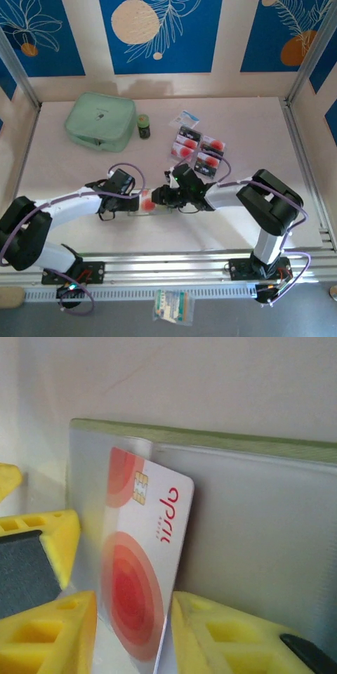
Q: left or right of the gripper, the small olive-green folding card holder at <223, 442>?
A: right
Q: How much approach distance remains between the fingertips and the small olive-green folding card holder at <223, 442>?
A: ~2.1cm
